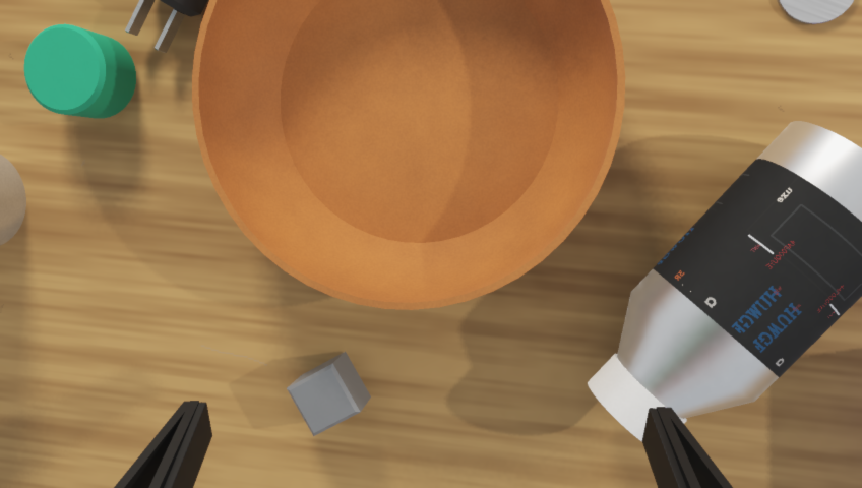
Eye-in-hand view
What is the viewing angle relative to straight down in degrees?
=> 10 deg
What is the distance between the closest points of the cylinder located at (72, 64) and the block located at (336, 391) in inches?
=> 5 inches
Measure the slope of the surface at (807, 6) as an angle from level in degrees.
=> 0 deg
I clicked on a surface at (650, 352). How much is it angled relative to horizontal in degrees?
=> 47 deg
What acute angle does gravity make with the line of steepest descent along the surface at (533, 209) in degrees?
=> 40 deg
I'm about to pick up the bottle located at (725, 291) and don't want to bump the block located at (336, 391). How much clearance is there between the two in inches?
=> 3 inches
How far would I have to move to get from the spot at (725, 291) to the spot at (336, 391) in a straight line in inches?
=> 5 inches
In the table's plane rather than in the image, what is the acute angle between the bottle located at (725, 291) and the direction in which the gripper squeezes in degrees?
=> 50 deg
